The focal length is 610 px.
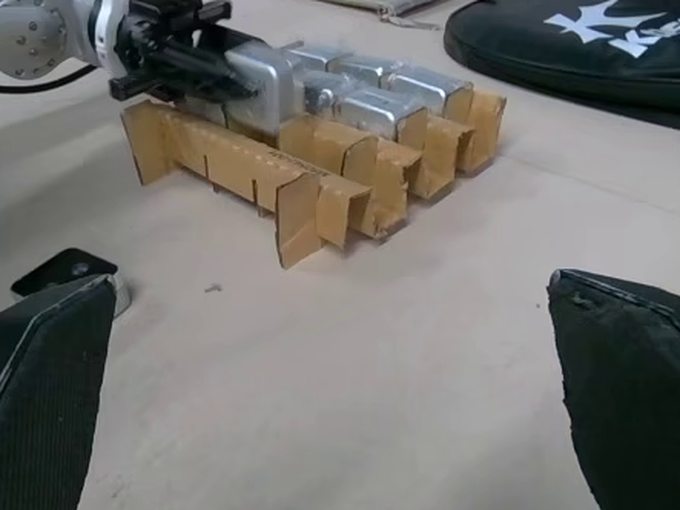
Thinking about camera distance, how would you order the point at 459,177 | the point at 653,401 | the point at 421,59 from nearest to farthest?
the point at 653,401 < the point at 459,177 < the point at 421,59

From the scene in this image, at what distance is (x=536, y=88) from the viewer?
47.3cm

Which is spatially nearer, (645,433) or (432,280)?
(645,433)

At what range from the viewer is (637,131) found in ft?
1.384

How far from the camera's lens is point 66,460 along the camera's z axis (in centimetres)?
7.5

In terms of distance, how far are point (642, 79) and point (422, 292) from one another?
24.6 cm

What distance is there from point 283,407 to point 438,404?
59 millimetres

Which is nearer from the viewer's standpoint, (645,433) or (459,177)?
(645,433)

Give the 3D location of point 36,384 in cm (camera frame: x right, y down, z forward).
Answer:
(-3.5, 1.5, 6.8)

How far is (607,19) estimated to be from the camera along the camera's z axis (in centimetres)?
51.1

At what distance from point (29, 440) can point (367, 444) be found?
6.75 inches

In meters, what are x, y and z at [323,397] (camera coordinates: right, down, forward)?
(-0.007, 0.056, 0.242)

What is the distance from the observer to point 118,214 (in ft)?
1.164

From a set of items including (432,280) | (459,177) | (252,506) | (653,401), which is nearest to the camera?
(653,401)

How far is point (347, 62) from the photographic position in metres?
0.408

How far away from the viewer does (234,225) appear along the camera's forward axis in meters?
0.343

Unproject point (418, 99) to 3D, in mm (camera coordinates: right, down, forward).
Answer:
(46, -92, 367)

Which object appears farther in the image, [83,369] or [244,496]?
[244,496]

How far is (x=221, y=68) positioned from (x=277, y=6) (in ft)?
1.340

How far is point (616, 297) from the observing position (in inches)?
3.35

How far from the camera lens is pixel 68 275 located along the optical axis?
274 millimetres

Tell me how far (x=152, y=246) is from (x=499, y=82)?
1.024ft

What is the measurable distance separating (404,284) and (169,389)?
120 millimetres
